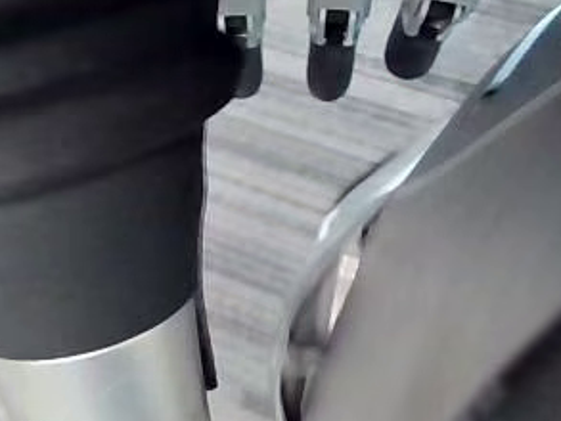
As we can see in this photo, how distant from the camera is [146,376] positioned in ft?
0.221

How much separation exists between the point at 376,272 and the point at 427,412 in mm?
37

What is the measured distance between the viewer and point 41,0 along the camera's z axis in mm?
46

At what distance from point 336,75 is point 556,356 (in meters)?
0.120

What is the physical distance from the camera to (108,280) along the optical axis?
0.196ft

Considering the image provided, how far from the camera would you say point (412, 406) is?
12.7 cm

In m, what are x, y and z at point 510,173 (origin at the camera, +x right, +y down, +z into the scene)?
(0.049, -0.008, 0.131)

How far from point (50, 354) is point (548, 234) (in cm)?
9.6

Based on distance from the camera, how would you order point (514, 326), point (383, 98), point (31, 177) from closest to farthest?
point (31, 177)
point (514, 326)
point (383, 98)

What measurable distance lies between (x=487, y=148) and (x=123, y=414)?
0.344 ft

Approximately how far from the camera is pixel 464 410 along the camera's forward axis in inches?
4.57

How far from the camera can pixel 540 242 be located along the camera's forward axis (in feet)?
0.390

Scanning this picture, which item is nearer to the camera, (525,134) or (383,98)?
(525,134)

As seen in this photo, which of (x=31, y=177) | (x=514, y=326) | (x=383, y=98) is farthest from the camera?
(x=383, y=98)

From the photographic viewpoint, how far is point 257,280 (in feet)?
2.096

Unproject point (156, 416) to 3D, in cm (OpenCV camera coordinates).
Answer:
(-1.5, 2.5, 7.0)

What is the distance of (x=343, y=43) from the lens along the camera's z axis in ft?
0.598

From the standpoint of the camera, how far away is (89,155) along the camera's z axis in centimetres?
5.2

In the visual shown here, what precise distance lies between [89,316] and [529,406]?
81mm

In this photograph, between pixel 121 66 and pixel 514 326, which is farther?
pixel 514 326

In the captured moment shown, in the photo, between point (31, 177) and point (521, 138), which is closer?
point (31, 177)

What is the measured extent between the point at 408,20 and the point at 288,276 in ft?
1.553

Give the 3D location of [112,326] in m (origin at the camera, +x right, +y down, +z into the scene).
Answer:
(-0.019, 0.013, 0.062)
